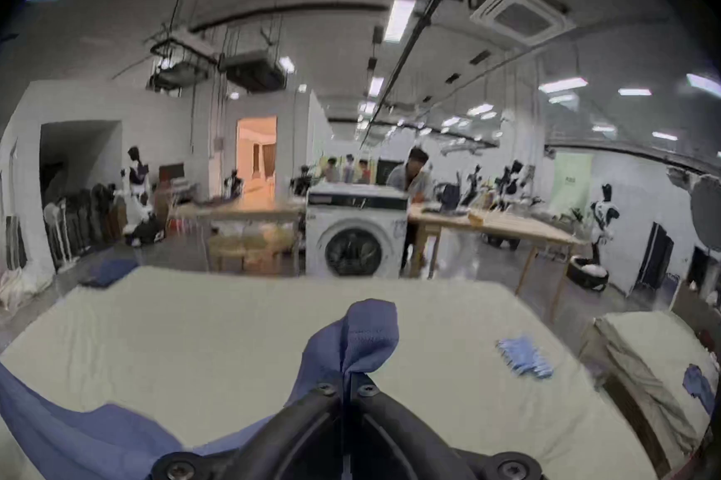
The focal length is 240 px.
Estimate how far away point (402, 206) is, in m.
1.288
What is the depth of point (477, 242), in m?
3.936
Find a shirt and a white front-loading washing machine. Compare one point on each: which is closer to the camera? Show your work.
Shirt: at (422, 184), depth ≈ 217.0 cm
White front-loading washing machine: at (355, 222), depth ≈ 132.1 cm
Comparison: 132.1 < 217.0
Closer to the camera: white front-loading washing machine
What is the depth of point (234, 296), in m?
0.750
